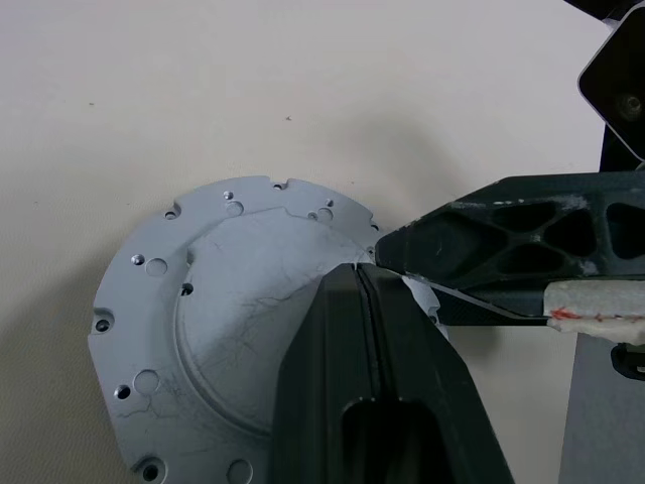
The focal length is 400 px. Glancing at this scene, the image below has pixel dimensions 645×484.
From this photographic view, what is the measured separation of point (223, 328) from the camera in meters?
0.089

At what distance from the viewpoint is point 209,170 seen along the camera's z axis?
151 mm

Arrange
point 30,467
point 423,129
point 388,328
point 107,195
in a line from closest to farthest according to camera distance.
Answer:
point 388,328 → point 30,467 → point 107,195 → point 423,129

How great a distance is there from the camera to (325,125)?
0.185m

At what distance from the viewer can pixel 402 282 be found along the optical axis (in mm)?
83

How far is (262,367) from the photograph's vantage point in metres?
0.087

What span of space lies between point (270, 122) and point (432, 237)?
11.7cm

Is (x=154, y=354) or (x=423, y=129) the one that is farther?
(x=423, y=129)

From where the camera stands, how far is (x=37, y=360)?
10.1cm

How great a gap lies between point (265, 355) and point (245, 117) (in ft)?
0.386

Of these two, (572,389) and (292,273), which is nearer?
(292,273)

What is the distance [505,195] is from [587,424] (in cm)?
12.1

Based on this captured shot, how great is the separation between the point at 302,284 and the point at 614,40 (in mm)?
112

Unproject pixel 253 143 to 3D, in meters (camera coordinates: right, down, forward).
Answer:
(-0.028, -0.044, 0.166)

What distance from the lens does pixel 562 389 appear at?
153 millimetres

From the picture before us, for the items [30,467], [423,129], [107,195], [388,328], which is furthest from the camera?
[423,129]

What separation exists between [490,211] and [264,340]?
55mm

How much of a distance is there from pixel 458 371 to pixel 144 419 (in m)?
0.059

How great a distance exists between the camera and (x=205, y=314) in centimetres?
8.9

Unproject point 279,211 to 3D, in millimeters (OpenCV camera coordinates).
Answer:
(-11, -10, 112)

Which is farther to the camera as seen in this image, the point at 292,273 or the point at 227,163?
the point at 227,163

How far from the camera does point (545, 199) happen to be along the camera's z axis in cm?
7.2

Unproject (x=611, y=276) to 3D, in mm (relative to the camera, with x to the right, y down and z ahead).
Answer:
(50, 5, 68)
